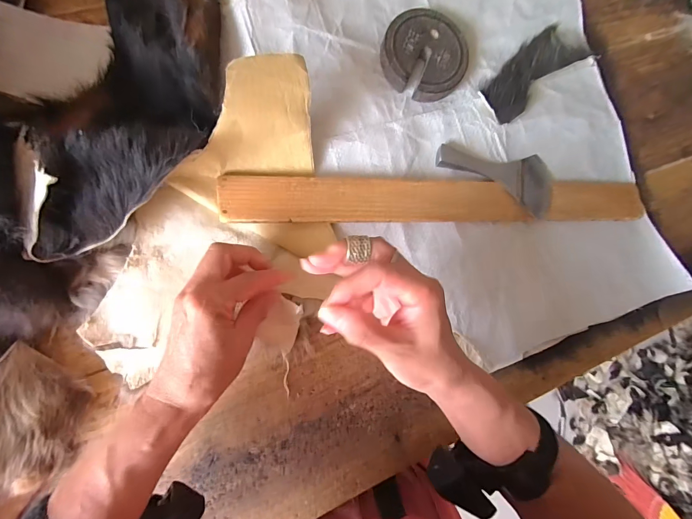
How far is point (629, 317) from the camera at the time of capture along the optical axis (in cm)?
41.6

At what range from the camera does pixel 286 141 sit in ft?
1.058

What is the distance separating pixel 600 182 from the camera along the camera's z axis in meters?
0.410

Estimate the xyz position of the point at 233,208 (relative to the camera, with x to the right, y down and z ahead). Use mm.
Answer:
(-106, -48, 317)

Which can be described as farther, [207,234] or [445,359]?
[207,234]

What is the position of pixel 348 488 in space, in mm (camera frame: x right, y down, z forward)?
(2, 234, 344)

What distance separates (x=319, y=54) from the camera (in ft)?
1.177

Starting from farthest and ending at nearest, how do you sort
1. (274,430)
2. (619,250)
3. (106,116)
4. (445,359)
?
(619,250), (274,430), (106,116), (445,359)

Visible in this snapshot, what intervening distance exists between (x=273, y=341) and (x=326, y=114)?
23.9 centimetres

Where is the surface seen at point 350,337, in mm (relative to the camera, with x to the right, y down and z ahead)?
(3, 53, 226)

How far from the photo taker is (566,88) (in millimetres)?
414

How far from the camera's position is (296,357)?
13.50 inches

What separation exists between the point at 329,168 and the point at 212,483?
1.083 ft

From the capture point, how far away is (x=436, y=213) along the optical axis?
357 millimetres

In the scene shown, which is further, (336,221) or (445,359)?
(336,221)

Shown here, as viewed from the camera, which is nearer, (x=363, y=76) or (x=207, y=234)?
(x=207, y=234)

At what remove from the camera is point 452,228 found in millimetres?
373

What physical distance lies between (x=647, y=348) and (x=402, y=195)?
162.3cm

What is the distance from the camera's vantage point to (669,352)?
4.539 feet

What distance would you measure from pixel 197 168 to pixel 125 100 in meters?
0.087

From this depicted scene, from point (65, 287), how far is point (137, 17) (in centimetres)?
24.7

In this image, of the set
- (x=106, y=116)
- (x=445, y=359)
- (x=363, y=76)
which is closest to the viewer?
(x=445, y=359)

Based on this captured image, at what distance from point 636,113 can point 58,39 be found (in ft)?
2.155
